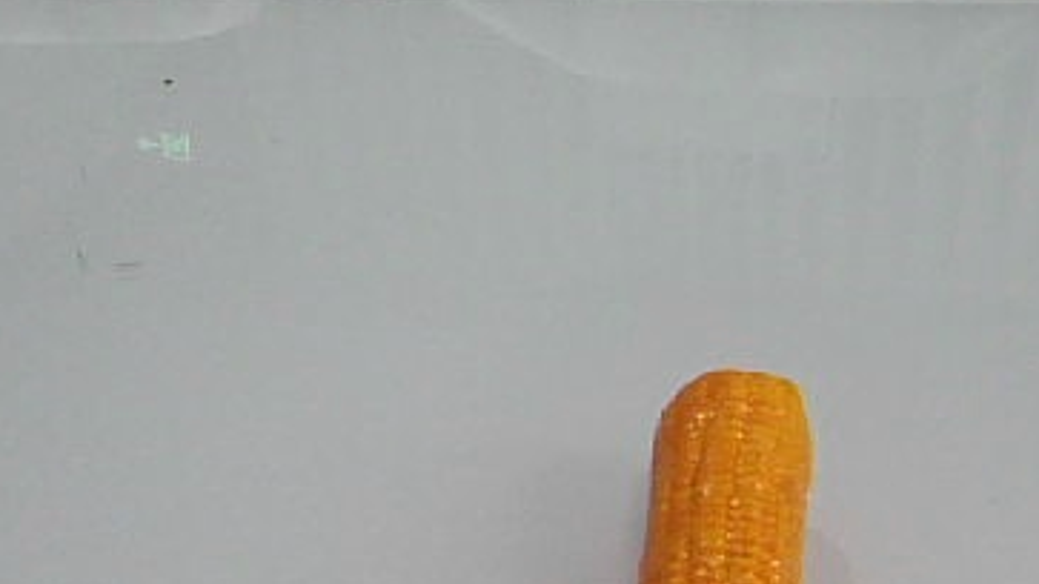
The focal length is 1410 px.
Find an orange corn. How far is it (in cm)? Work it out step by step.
Pixel: (728, 519)
Edge pixels: (647, 532), (804, 543)
Size in the image = sqrt((804 - 647)^2 + (543 - 532)^2) = 157 px
Real size: about 3.9 cm
Depth = focal length * real size / size in the image = 1410 * 3.9 / 157 = 35.0 cm
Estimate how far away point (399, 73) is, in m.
0.750
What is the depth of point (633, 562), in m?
0.395
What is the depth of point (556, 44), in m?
0.790
